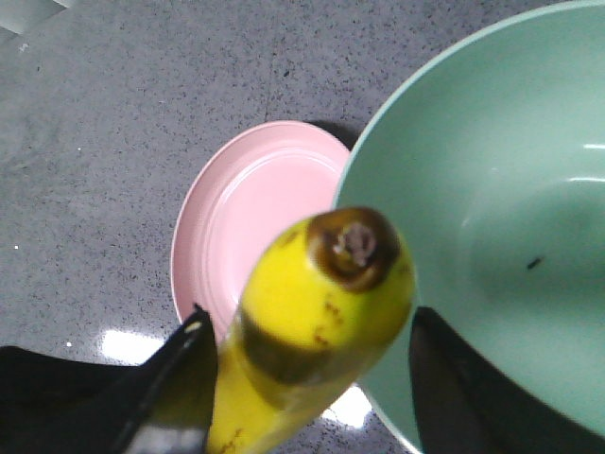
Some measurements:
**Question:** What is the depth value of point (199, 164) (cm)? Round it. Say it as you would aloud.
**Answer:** Forty-four centimetres

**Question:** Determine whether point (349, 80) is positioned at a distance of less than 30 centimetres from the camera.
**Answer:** Nope

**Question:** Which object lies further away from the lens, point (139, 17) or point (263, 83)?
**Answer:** Point (139, 17)

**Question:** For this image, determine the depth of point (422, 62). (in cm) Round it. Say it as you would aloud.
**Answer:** Thirty-three centimetres

